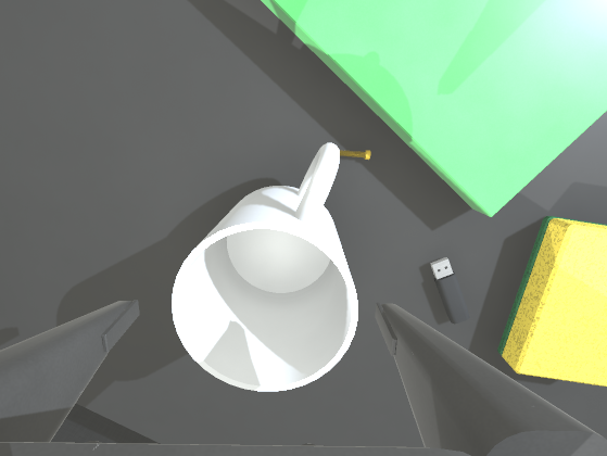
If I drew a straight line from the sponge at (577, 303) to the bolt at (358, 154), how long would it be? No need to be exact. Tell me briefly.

They're about 17 centimetres apart.

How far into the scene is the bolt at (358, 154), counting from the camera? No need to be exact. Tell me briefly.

Looks like 25 centimetres.

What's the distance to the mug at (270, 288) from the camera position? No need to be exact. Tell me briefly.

It's 27 centimetres away.

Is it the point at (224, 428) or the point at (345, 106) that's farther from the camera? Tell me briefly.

I'd go with the point at (224, 428).

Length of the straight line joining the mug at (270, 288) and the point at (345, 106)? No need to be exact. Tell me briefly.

14 centimetres or so.

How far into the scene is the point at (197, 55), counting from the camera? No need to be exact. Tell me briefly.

24 centimetres or so.

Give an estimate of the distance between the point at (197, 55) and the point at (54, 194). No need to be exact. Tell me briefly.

Around 14 centimetres, point to point.

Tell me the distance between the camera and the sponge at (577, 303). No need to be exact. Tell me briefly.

Somewhere near 25 centimetres.

